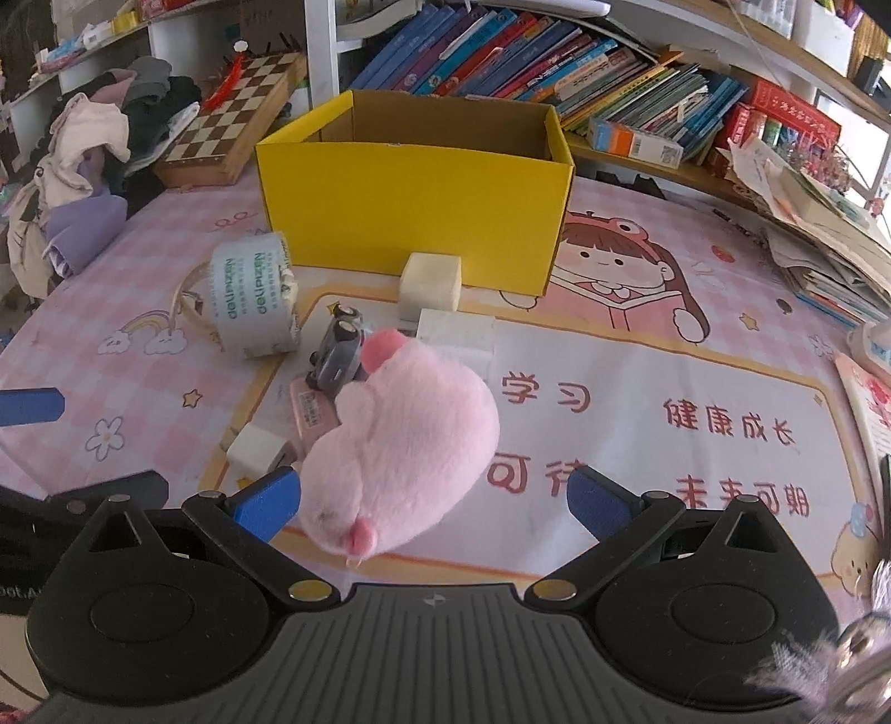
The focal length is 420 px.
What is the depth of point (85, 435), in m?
0.228
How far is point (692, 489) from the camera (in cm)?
21.9
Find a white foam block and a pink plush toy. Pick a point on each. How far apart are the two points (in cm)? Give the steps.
White foam block: pixel (431, 277), depth: about 29.8 cm
Pink plush toy: pixel (416, 438), depth: about 16.8 cm
Difference across the image: about 9.5 cm
Depth difference = 29.8 - 16.8 = 13.0 cm
Straight-line distance = sqrt(difference across the image^2 + depth difference^2) = sqrt(9.5^2 + 13.0^2) = 16.1 cm
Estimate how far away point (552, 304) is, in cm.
32.8
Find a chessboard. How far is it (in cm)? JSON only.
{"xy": [211, 152], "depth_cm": 44.9}
